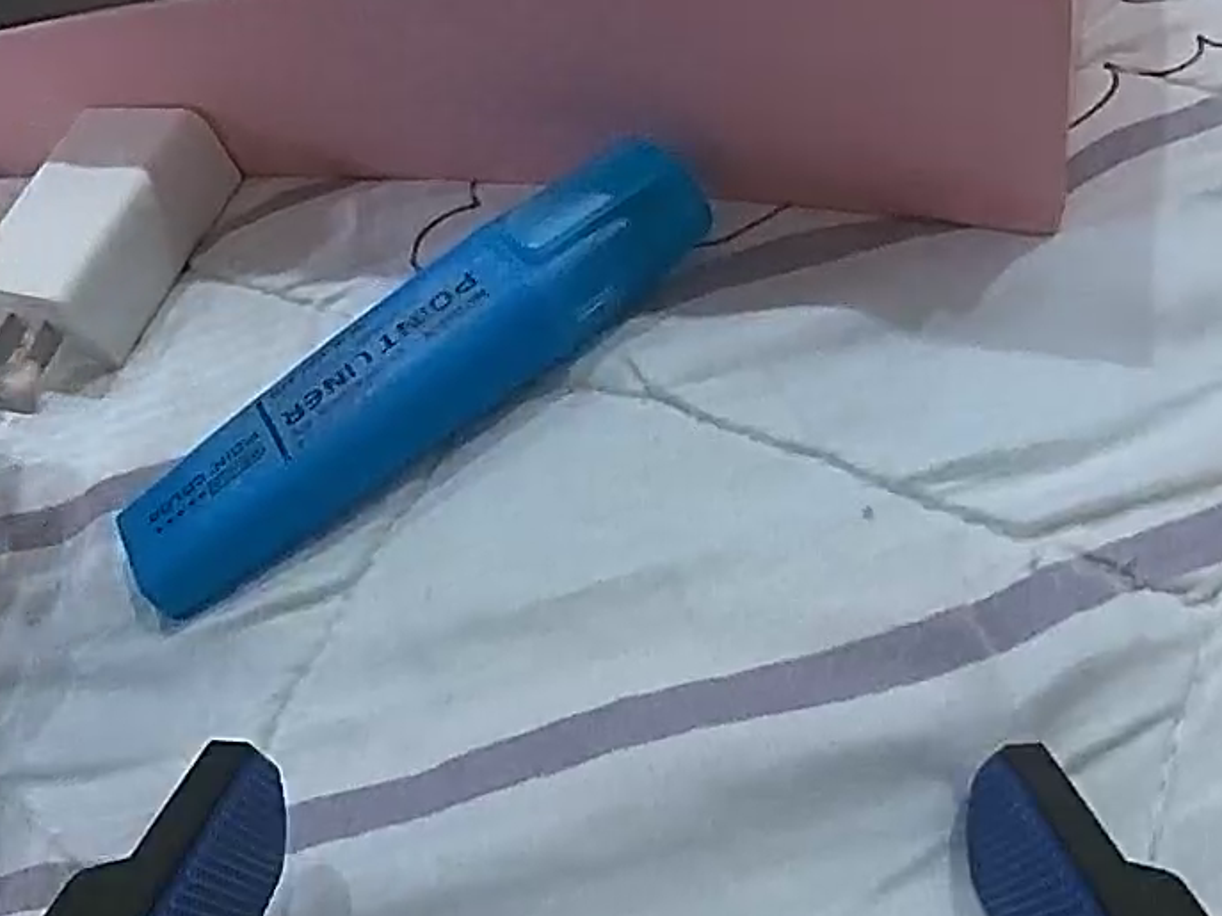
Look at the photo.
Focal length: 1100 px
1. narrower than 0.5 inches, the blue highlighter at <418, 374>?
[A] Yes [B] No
[B]
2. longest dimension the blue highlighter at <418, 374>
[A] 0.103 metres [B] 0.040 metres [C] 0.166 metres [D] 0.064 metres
[A]
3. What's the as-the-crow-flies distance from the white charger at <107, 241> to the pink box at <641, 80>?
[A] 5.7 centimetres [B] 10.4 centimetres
[B]
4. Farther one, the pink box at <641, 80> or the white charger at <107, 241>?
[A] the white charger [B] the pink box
[A]
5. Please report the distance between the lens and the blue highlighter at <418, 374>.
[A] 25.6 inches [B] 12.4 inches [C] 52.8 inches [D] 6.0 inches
[D]
